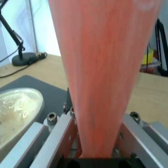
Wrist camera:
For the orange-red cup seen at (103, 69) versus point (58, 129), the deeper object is point (58, 129).
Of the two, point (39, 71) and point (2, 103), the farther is point (39, 71).
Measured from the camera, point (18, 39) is 62.5 cm away.
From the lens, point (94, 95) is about 6.2 cm away.
